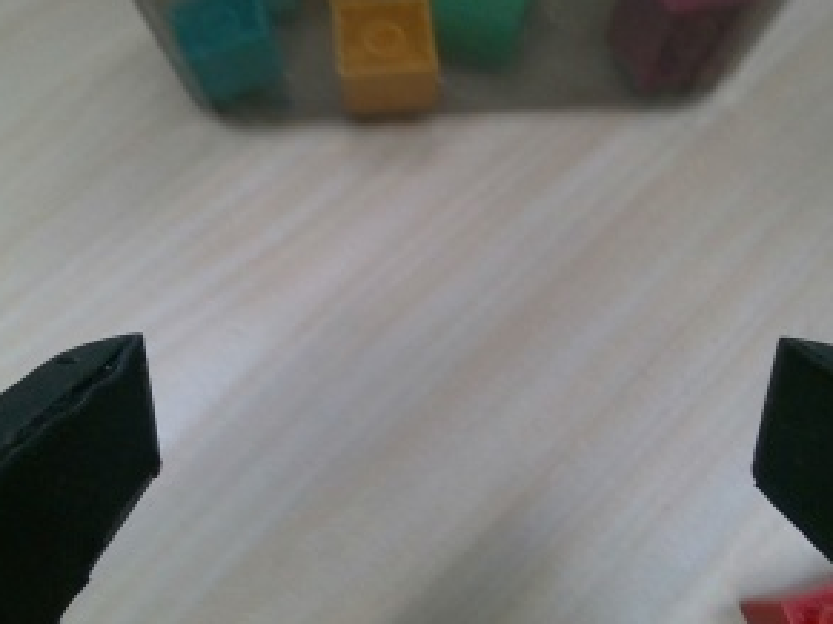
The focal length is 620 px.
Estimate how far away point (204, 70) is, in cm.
19.8
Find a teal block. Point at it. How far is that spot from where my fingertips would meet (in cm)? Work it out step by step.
Where the fingertips would meet: at (450, 367), depth ≈ 11.4 cm
Teal block: at (493, 27), depth ≈ 18.2 cm
Forward = object depth − fingertip depth = 18.2 − 11.4 = 6.8 cm
Right of the fingertips ≈ 1.9 cm
Down from the fingertips ≈ -9.5 cm
Total distance = √(forward² + right² + down²) = √(6.8² + 1.9² + (-9.5)²) = 11.8 cm
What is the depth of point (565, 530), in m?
0.163
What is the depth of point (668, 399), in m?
0.177
